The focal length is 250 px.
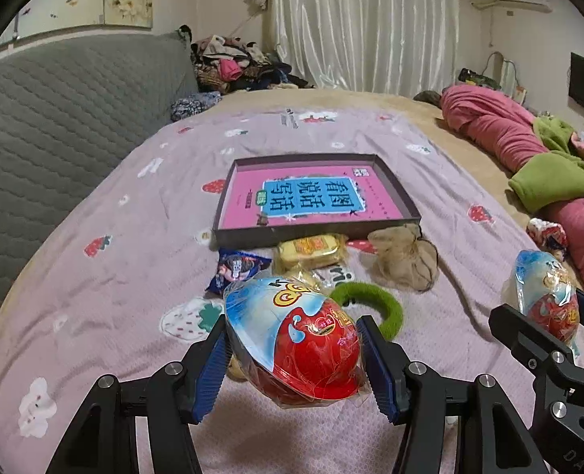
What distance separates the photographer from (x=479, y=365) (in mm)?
178

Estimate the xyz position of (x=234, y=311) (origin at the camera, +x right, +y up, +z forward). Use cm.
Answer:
(-2.3, -3.0, 9.5)

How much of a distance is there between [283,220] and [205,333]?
0.209m

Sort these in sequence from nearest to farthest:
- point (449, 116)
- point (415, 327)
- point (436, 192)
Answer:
point (415, 327) → point (436, 192) → point (449, 116)

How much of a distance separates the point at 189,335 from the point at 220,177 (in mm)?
354

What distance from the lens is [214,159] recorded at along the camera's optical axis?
1.818 feet

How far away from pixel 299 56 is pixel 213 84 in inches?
42.94

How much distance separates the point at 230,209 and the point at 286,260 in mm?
165

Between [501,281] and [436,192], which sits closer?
[501,281]

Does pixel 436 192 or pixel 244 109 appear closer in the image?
pixel 436 192

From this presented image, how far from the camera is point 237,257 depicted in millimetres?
305

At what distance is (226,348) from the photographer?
0.312ft

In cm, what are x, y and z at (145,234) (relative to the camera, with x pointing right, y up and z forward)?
(-24.3, 0.8, 36.2)

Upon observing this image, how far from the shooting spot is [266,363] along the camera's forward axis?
0.075 meters

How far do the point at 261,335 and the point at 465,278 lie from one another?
0.304 metres

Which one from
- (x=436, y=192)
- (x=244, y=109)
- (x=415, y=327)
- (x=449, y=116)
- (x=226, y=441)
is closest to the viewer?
(x=226, y=441)

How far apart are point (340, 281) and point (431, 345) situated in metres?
0.129

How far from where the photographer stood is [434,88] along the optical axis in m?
2.246

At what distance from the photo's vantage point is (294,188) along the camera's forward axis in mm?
449

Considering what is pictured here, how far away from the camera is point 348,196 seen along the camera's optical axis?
426 mm

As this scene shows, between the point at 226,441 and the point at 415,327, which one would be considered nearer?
the point at 226,441

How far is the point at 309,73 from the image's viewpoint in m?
2.076

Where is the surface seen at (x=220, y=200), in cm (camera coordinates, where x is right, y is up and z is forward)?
(-11.5, 6.0, 39.0)
